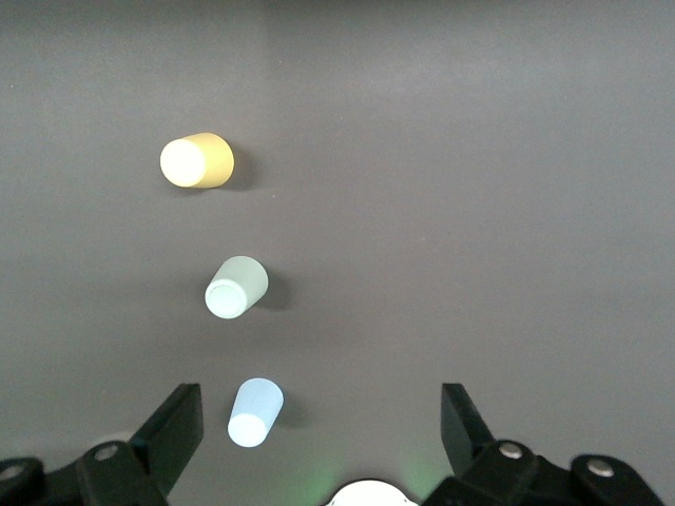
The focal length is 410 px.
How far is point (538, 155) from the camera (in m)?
0.55
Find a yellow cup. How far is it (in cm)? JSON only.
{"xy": [197, 160], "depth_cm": 49.0}
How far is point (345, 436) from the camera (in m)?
0.69
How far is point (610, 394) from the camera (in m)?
0.65
